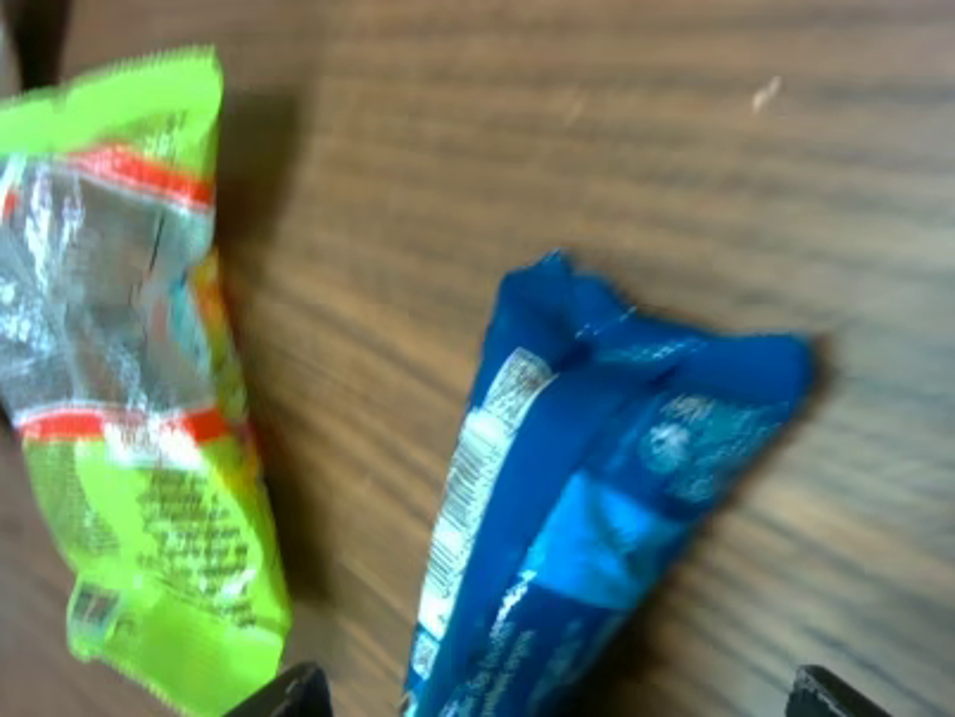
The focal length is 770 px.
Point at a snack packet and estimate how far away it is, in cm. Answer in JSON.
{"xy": [93, 300], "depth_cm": 18.8}
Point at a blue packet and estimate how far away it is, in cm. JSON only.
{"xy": [625, 407], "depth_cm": 12.2}
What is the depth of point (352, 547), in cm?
20.3
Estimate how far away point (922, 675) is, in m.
0.12
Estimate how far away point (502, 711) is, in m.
0.14
